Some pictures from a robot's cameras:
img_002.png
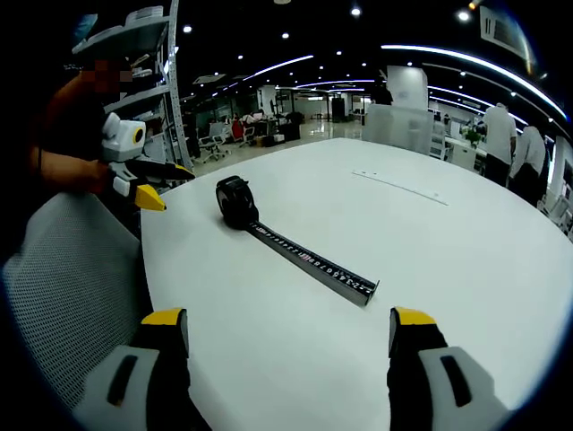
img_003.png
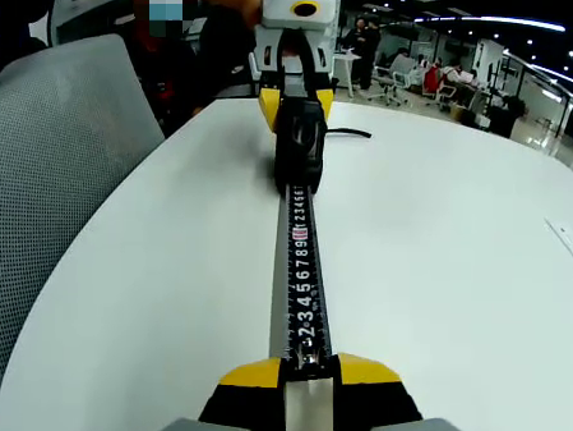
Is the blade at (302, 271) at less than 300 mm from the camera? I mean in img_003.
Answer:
yes
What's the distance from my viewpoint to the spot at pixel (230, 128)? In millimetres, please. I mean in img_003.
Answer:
424 mm
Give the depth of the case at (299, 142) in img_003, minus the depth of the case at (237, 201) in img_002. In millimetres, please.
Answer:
-78 mm
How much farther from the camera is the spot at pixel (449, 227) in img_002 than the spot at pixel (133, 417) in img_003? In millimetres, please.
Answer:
190 mm
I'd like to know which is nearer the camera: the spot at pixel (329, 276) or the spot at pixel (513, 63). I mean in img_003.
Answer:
the spot at pixel (329, 276)
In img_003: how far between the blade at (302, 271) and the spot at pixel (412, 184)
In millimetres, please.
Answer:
205 mm
